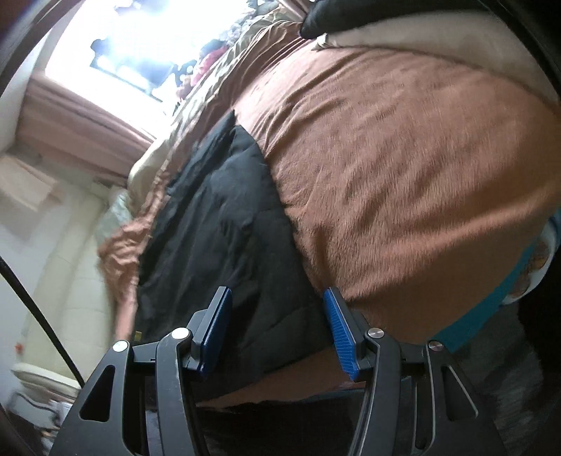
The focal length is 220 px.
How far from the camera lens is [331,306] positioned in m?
0.099

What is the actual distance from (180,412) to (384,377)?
0.059 metres

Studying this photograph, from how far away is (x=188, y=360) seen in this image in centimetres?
6.5

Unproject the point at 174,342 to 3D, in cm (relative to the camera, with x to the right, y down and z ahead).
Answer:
(-3.8, 3.9, 6.7)

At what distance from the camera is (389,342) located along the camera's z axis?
0.066 meters

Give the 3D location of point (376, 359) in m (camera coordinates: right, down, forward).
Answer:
(0.033, 0.041, 0.060)

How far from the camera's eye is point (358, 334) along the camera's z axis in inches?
2.93

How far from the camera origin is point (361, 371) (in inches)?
2.43

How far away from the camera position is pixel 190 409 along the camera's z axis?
0.043 m

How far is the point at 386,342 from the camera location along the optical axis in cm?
6.6

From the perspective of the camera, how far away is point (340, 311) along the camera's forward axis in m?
0.090

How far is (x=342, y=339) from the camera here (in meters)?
0.080

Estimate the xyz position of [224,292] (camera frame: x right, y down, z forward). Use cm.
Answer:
(-2.7, 2.8, 10.6)

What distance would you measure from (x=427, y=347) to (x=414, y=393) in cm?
1.9

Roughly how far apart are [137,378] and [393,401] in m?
0.086

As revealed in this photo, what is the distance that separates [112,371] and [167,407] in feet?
0.100
